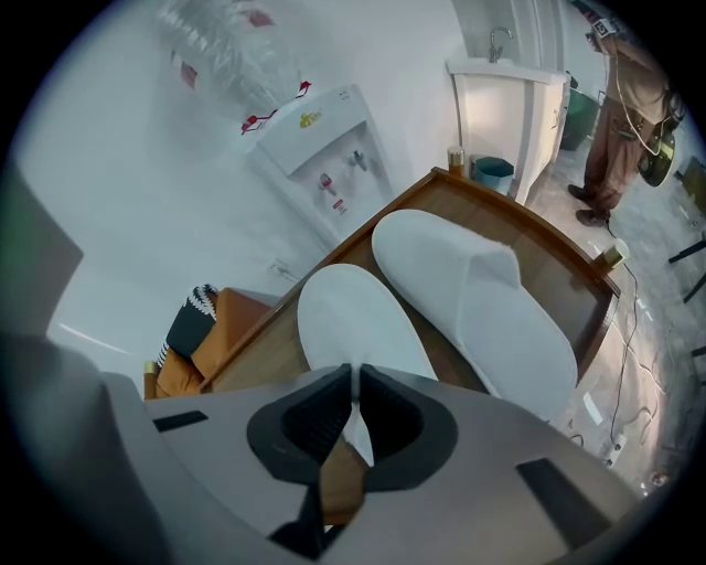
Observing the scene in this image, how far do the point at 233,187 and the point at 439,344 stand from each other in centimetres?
73.3

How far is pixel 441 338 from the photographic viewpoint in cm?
14.4

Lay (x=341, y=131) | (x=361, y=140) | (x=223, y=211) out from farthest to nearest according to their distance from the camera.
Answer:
(x=223, y=211) → (x=361, y=140) → (x=341, y=131)

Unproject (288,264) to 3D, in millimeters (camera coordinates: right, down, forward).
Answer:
(-349, -105, 822)

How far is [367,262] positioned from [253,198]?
1.952ft

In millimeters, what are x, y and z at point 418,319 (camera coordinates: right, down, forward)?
(64, 36, 161)

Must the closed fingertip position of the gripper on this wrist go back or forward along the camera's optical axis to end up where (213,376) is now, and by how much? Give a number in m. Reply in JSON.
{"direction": "forward", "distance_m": 0.144}

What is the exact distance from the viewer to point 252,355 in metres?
0.23

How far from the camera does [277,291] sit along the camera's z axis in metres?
0.90

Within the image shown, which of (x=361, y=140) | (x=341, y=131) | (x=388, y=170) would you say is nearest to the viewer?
(x=341, y=131)

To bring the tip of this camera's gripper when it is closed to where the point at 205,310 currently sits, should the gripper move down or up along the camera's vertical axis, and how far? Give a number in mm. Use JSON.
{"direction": "down", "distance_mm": 71}

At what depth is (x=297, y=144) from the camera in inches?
10.84

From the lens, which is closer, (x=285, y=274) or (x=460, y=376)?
(x=460, y=376)

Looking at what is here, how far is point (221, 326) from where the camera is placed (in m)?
0.57

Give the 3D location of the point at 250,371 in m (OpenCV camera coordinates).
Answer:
(-0.169, 0.140, 0.224)

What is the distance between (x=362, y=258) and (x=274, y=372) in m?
0.20

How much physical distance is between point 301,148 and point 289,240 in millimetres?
494

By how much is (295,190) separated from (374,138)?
249 mm

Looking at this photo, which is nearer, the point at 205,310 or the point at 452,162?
the point at 452,162

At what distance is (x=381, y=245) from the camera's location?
0.19 m

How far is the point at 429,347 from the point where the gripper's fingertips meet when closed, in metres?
0.09

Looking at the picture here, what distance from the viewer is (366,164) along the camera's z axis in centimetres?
39.9

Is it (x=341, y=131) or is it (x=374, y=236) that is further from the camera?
(x=341, y=131)

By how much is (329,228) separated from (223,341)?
1.905 feet

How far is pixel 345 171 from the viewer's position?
388 millimetres

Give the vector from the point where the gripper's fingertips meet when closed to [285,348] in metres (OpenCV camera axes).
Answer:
(-0.091, 0.036, 0.107)

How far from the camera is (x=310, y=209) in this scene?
1.346 ft
